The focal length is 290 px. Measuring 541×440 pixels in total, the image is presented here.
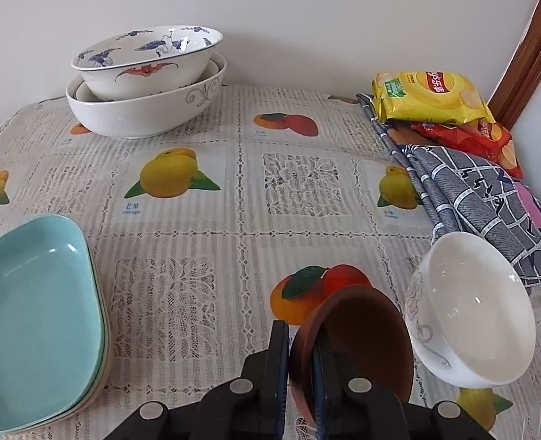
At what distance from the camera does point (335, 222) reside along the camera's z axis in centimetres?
25.7

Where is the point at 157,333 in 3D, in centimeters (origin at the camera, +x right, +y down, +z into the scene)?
(-7.7, 7.3, 17.3)

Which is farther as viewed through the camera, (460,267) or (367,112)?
(367,112)

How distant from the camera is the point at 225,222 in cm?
23.9

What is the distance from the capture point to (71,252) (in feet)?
0.577

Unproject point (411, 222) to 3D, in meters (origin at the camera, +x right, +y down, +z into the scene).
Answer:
(0.146, -0.001, 0.277)

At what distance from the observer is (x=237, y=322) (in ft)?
0.609

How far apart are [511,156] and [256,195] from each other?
15.78 inches

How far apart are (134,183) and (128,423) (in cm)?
23.0

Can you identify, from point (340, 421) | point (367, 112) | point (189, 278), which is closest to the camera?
point (340, 421)

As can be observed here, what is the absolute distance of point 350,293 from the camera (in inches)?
4.52

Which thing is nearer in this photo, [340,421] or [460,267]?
[340,421]

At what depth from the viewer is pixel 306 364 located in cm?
9.2

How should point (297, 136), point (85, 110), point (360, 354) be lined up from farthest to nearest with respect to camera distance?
point (297, 136), point (85, 110), point (360, 354)

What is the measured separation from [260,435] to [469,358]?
215mm

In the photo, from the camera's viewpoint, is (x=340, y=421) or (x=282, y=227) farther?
(x=282, y=227)

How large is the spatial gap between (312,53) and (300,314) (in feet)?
1.312

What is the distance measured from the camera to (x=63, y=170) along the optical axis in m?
0.255

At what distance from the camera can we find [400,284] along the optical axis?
0.224 m

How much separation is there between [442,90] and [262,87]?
273mm

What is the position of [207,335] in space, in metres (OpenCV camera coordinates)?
(-0.043, 0.075, 0.177)

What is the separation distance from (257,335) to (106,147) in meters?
0.261

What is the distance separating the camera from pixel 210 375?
0.527 ft
